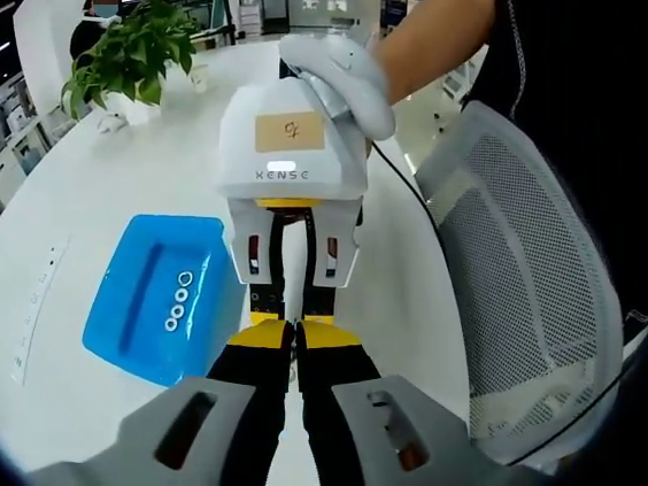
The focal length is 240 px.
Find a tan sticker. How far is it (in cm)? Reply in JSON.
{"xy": [291, 130], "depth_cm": 8.5}
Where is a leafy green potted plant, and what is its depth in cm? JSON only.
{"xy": [120, 75], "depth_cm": 37.0}
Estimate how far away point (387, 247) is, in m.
0.267
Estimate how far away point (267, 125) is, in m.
0.087
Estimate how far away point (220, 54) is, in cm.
114.9
